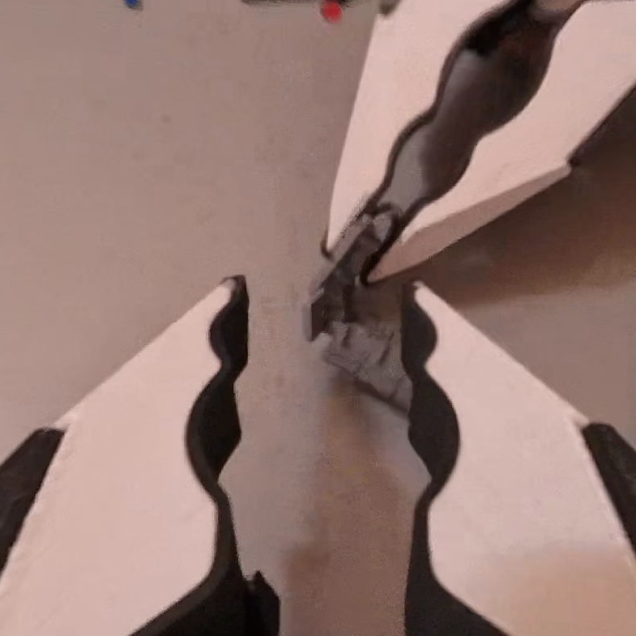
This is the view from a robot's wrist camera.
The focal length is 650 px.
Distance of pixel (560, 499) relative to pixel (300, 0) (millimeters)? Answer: Around 254 mm, point to point.
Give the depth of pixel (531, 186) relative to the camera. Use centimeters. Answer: Roughly 17.7 cm.
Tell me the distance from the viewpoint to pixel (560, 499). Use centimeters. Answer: Close to 8.0 cm.
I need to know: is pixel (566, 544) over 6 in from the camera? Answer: no
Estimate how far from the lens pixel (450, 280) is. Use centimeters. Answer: Around 22.6 cm.
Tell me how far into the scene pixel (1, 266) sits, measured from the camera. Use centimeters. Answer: I'd estimate 20.7 cm.
